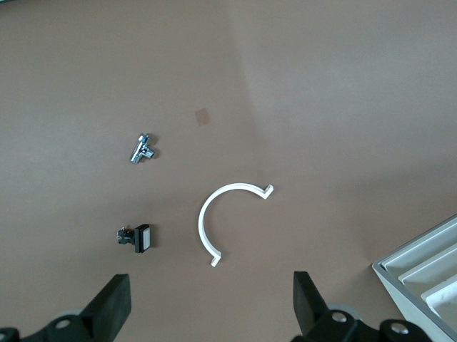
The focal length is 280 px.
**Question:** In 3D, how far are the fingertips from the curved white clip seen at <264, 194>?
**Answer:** Roughly 373 mm.

